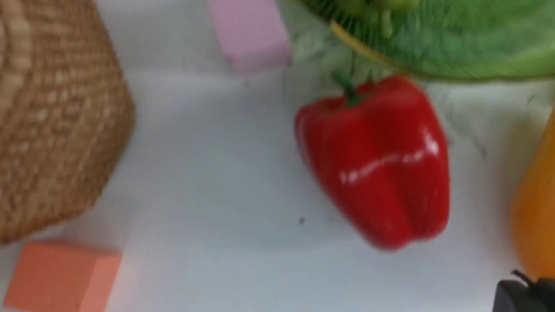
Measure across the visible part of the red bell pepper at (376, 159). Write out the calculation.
Real size ~ 6.4 cm
Edges: (326, 192), (437, 120)
Size in pixels = sqrt((437 - 326)**2 + (192 - 120)**2) = 132 px
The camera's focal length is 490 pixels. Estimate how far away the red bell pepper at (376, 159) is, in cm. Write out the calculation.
Depth = focal length * real size / size in pixels = 490 * 6.4 / 132 = 23.8 cm
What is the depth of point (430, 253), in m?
0.29
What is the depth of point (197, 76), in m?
0.29
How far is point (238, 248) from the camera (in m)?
0.28
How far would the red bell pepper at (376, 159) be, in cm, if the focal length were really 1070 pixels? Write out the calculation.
Depth = focal length * real size / size in pixels = 1070 * 6.4 / 132 = 51.9 cm
